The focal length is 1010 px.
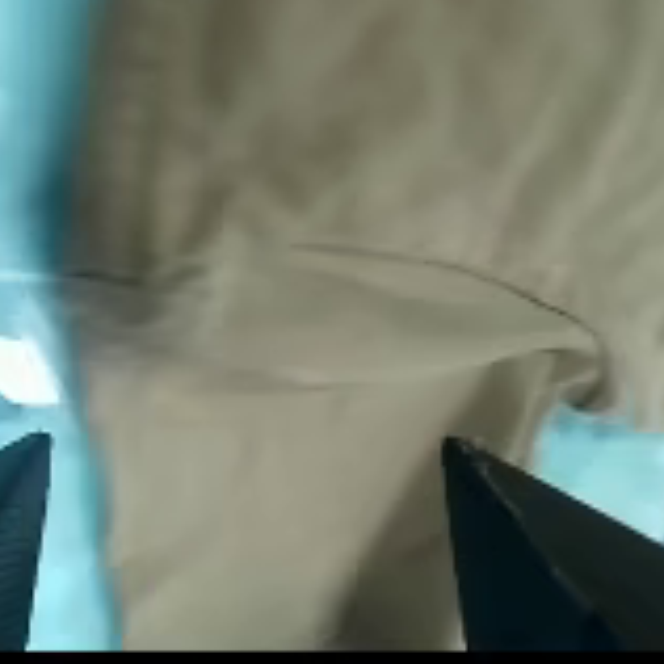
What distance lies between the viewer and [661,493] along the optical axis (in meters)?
0.475

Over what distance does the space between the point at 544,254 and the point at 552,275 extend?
0.011m

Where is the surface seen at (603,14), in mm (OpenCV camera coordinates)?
(57, -67, 218)

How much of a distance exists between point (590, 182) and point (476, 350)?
0.169 ft

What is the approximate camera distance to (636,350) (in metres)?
0.347

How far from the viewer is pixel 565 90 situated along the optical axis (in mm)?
226

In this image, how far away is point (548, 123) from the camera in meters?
0.230

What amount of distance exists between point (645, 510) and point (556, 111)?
0.961 ft

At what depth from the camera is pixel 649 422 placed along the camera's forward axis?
1.314 feet

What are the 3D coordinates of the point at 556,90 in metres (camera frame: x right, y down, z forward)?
(0.049, -0.053, 0.224)

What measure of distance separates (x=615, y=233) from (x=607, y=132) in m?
0.044

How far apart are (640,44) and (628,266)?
0.086m

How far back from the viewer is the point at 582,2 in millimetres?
210

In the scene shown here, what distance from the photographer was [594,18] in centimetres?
21.7

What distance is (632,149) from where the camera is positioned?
0.263 m

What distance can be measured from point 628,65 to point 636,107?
1.6 cm

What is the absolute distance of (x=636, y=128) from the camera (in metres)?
0.257

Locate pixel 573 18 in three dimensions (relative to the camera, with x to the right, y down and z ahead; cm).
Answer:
(5.0, -6.5, 21.2)
